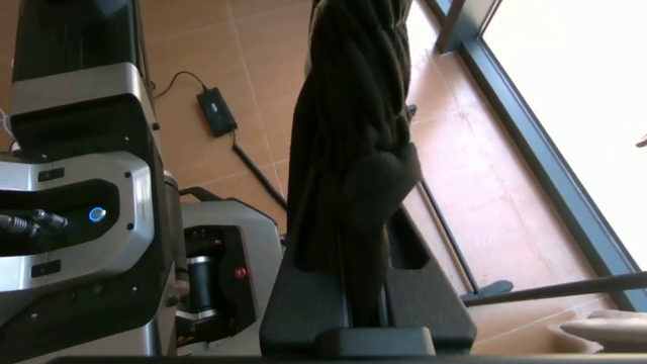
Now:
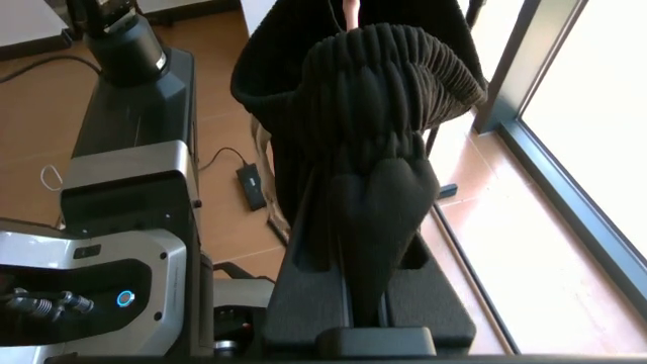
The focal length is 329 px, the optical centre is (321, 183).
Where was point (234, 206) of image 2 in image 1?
[197, 133]
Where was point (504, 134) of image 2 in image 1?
[465, 54]
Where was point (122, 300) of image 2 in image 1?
[94, 216]
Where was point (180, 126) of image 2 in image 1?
[127, 47]
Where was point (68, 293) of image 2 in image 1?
[40, 211]
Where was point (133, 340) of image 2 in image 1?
[110, 248]
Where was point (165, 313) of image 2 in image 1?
[136, 224]
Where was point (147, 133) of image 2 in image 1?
[91, 55]
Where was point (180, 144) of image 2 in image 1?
[129, 66]
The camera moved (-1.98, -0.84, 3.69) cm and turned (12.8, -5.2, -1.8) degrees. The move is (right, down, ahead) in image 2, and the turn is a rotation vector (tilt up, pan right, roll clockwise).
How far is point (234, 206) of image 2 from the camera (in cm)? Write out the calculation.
Same point in image 1: (197, 133)
Lens distortion: small
Corrected for the turn = (197, 133) rotated by (-12.8, 5.2, 1.8) degrees = (232, 204)
Disparity in x = 232 - 234 = -2 px, too small to triangulate
Estimated depth ≈ 135.4 cm
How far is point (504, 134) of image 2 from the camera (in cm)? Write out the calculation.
Same point in image 1: (465, 54)
Lens distortion: small
Corrected for the turn = (465, 54) rotated by (-12.8, 5.2, 1.8) degrees = (495, 134)
Disparity in x = 495 - 504 = -9 px, too small to triangulate
Estimated depth ≈ 142.0 cm
